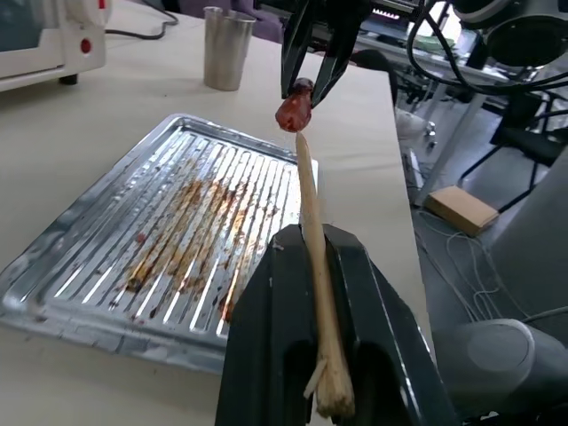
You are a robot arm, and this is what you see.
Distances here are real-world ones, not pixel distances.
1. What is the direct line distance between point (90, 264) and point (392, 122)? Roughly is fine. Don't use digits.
Eighteen inches.
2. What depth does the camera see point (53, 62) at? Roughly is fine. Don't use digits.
Twelve inches.
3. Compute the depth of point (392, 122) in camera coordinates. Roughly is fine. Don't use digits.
Twenty-one inches.
